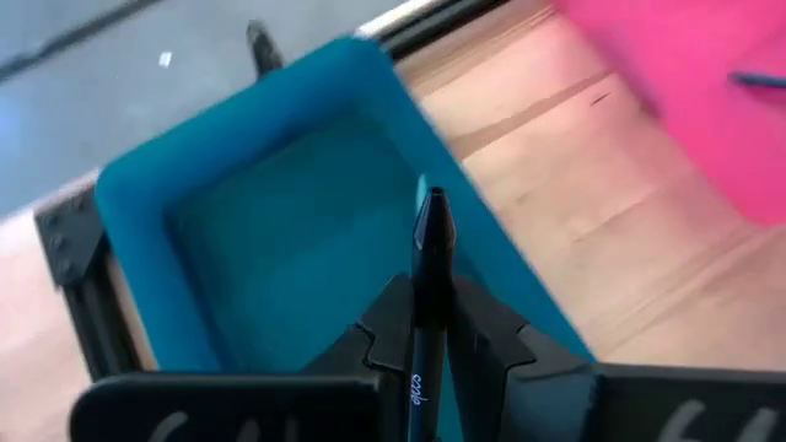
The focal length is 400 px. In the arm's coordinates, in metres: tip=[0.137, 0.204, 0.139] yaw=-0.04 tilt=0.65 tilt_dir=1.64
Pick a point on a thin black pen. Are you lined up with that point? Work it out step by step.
Thin black pen: at (426, 295)
Where the gripper would land if lowered straight down: (432, 294)
Offset right in the image ≈ -0.001 m
Offset up in the image ≈ -0.003 m
Image right, in the arm's axes = (cos(yaw), sin(yaw)) = (cos(-0.04), sin(-0.04)) = (0.999, -0.040)
Image up, in the arm's axes = (-sin(yaw), cos(yaw)) = (0.040, 0.999)
Move = offset right * image right + offset up * image up = -0.001 * (0.999, -0.040) + (-0.003) * (0.040, 0.999) = (-0.001, -0.003) m
Goal = tip + move = (0.137, 0.204) + (-0.001, -0.003) = (0.136, 0.201) m
Length of the move = sqrt((-0.001)^2 + (-0.003)^2) = 0.003 m
Lined up (within 0.02 m)? 0.003 < 0.02, so yes
